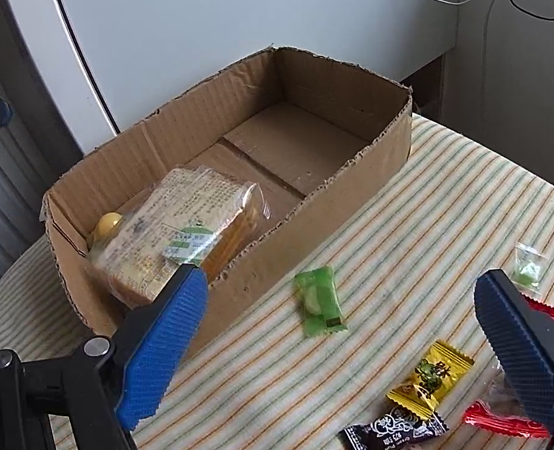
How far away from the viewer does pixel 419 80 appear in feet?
2.274

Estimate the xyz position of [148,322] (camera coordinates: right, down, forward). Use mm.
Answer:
(-33, 25, 89)

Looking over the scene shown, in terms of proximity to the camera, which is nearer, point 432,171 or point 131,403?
point 131,403

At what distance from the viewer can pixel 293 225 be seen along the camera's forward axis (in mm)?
203

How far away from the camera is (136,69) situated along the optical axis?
1.029 ft

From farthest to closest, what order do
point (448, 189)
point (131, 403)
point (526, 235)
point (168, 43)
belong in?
1. point (168, 43)
2. point (448, 189)
3. point (526, 235)
4. point (131, 403)

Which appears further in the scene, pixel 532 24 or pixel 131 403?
pixel 532 24

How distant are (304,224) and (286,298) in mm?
54

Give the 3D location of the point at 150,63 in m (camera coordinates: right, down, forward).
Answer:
(-0.126, -0.148, 0.319)

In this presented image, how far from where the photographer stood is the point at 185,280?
10.7cm

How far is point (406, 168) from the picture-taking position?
28.3 centimetres

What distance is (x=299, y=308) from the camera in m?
0.231

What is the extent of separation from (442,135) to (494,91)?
437 mm

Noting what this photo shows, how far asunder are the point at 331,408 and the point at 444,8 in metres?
0.650

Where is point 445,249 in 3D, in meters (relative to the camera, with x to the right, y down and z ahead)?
(0.111, 0.018, 0.229)

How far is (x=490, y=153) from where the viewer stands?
268 millimetres

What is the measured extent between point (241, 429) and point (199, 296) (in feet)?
0.394

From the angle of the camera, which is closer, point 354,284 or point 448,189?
point 354,284

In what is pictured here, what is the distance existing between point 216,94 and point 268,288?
0.187 metres

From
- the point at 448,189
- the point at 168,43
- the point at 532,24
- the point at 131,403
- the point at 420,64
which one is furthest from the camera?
the point at 420,64

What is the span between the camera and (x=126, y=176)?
30.5cm

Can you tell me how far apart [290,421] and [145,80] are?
12.24 inches

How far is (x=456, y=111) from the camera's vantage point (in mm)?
713
